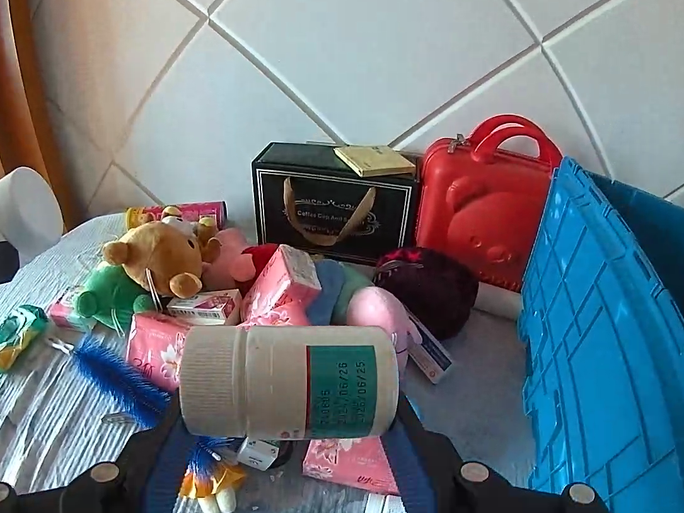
[request] The smaller pill bottle at (260, 382) or the teal label at (340, 373): which is wider in real life?
[reply] the smaller pill bottle
[request] Considering the location of the teal label at (340, 373), what displacement along the camera's left/right, up/down and forward/back would the smaller pill bottle at (260, 382) need to reach it?
[reply] right 2.1 centimeters / up 0.2 centimeters / forward 0.0 centimeters
